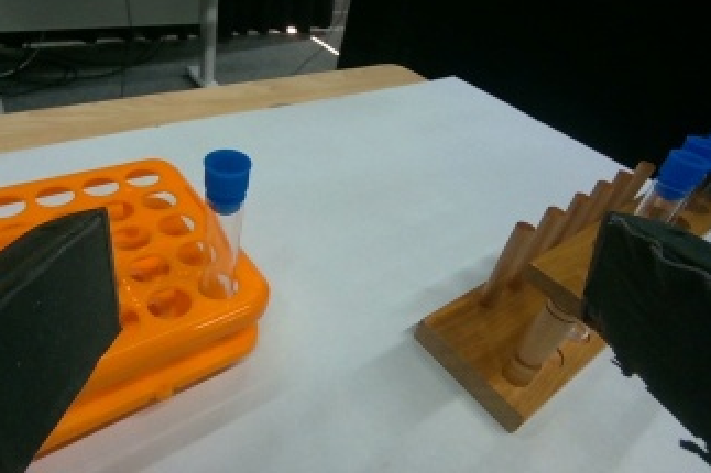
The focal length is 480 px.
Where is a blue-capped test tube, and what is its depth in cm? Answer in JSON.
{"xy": [227, 163], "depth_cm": 16.7}
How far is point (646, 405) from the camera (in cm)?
25.5
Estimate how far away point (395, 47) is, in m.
1.52
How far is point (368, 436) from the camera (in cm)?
21.7
